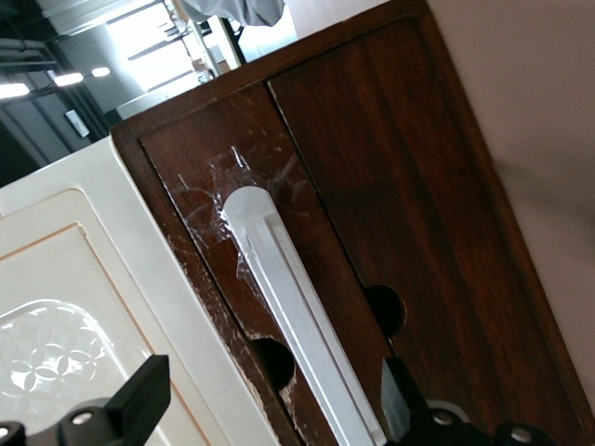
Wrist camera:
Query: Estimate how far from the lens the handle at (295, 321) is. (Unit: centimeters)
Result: About 19.6 cm.
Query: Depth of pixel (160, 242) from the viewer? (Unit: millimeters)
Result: Maybe 216 mm.
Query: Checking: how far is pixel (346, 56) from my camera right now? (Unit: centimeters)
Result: About 21.8 cm.
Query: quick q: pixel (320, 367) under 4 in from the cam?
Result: nope
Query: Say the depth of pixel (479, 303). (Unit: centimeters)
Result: Somewhere near 24.5 cm.
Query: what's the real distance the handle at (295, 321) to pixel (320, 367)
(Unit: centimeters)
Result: Just about 3.1 cm.
